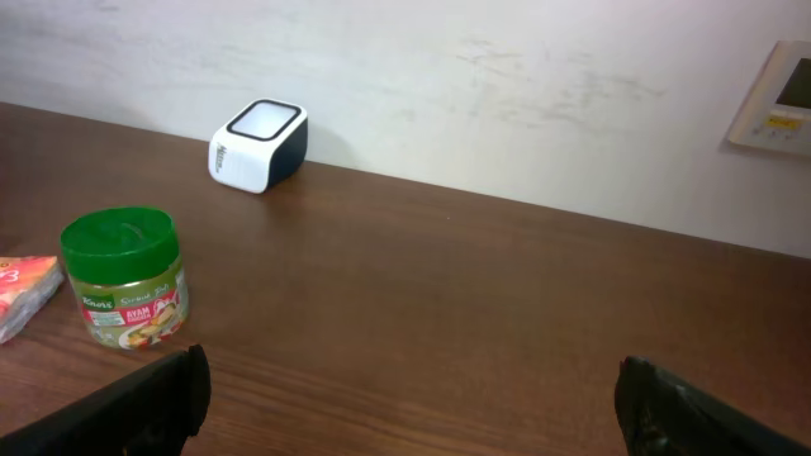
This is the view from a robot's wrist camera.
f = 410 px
the jar near column 119, row 241 horizontal side vs hand = left
the jar near column 119, row 241 distance along gripper axis (cm) = 16.6
